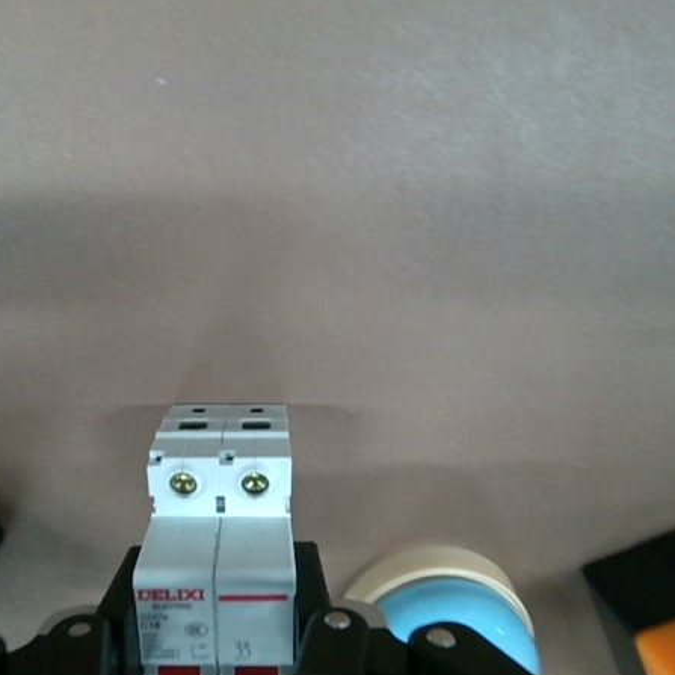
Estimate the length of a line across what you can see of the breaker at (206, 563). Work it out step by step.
Real span ≈ 3.5 cm
Opposite edges: (138, 563), (293, 563)
Apparent span = 293 - 138 = 155 px
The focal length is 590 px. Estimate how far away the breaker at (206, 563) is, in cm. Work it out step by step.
Depth = focal length * real span / apparent span = 590 * 3.5 / 155 = 13.3 cm
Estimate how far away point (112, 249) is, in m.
0.170
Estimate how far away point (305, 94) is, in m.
0.157
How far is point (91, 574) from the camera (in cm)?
20.3
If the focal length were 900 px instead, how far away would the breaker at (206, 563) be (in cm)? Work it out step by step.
Depth = focal length * real span / apparent span = 900 * 3.5 / 155 = 20.3 cm
